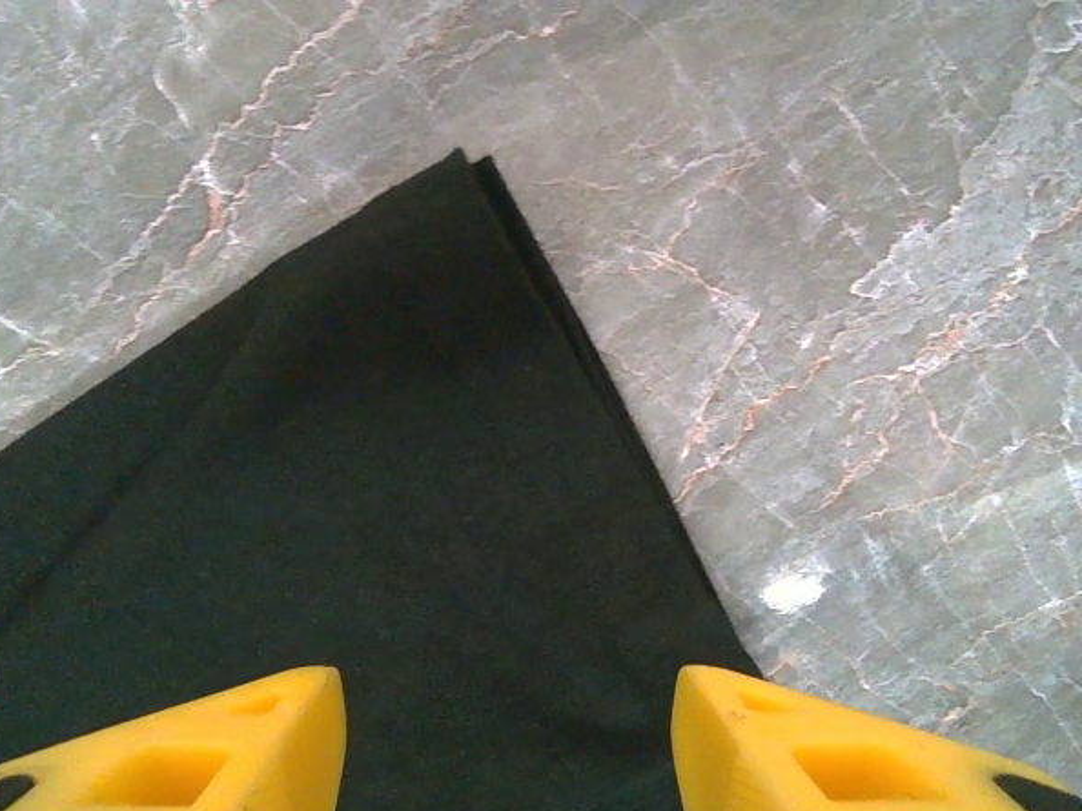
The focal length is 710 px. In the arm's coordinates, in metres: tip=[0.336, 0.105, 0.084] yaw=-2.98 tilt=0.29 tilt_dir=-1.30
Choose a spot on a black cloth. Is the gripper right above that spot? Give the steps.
Black cloth: at (379, 472)
Going straight down, the gripper lands at: (518, 536)
Offset right in the image ≈ -0.030 m
Offset up in the image ≈ 0.015 m
Image right, in the arm's axes = (cos(yaw), sin(yaw)) = (cos(-2.98), sin(-2.98)) = (-0.987, -0.161)
Image up, in the arm's axes = (-sin(yaw), cos(yaw)) = (0.161, -0.987)
Move = offset right × image right + offset up × image up = -0.030 × (-0.987, -0.161) + 0.015 × (0.161, -0.987) = (0.032, -0.010) m
Target = tip + move = (0.336, 0.105) + (0.032, -0.010) = (0.368, 0.095) m
Length of the move = √(0.032² + (-0.010)²) = 0.034 m
Lined up (within 0.02 m)? 0.034 ≥ 0.02, so no
